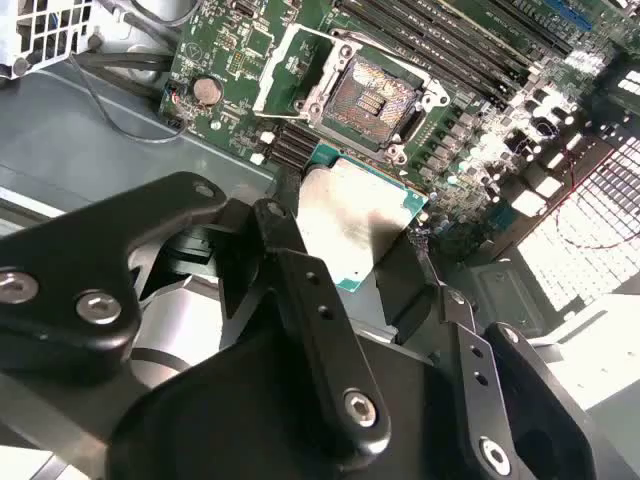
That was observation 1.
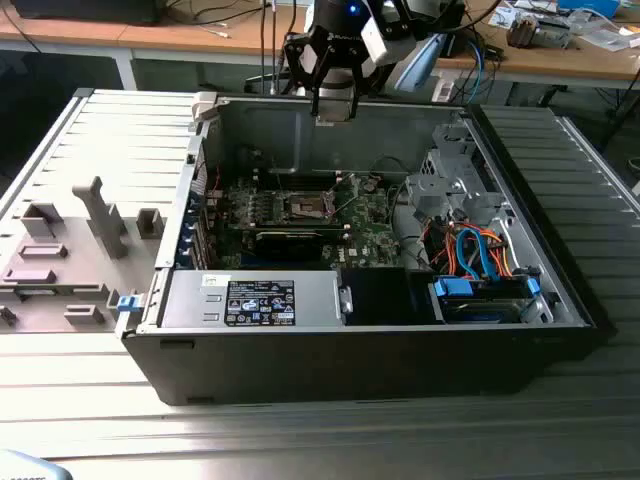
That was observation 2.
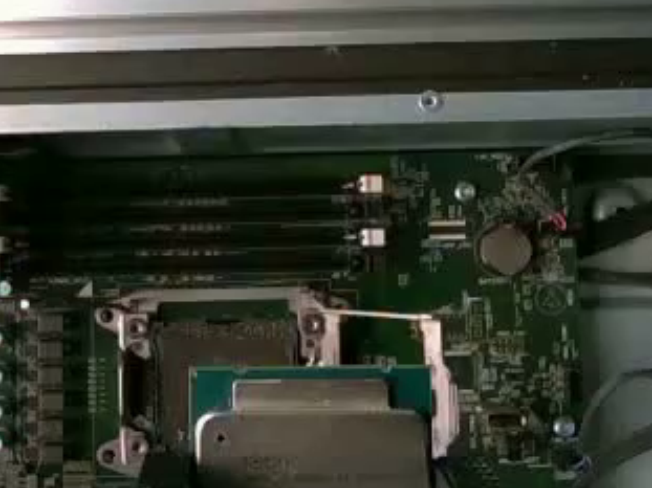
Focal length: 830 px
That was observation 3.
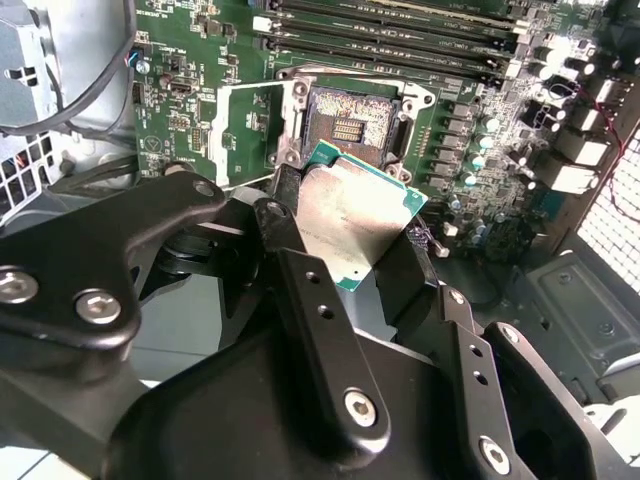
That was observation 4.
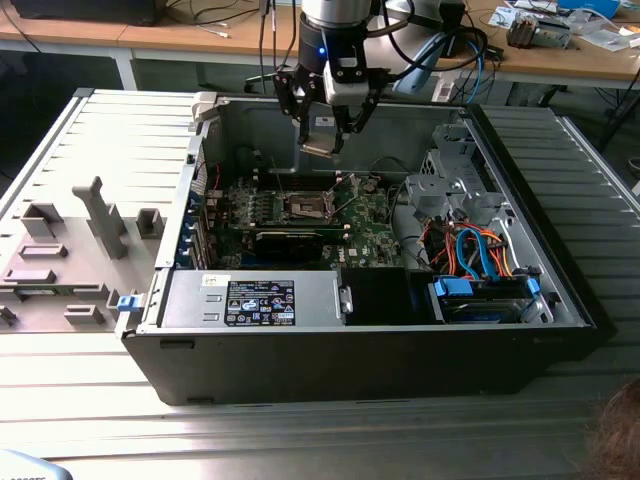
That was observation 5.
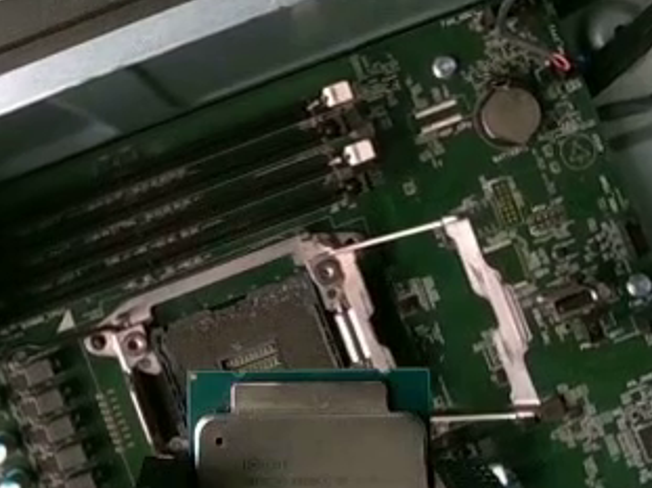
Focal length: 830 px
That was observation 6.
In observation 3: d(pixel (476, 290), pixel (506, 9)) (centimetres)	12
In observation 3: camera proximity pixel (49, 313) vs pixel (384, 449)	pixel (384, 449)
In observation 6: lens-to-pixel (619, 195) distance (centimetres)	30
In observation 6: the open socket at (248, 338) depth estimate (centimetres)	29
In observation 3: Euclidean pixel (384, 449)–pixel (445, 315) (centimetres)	19
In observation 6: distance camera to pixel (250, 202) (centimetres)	29
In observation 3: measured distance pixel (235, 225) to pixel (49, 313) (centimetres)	8
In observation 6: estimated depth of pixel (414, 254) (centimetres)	29
